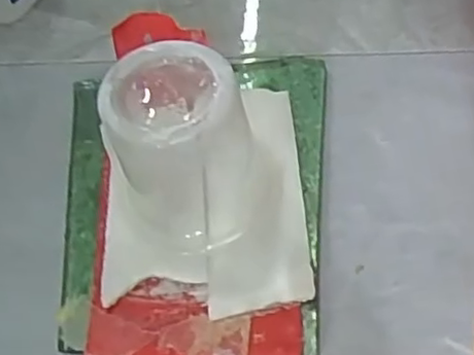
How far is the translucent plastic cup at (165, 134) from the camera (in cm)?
14.3
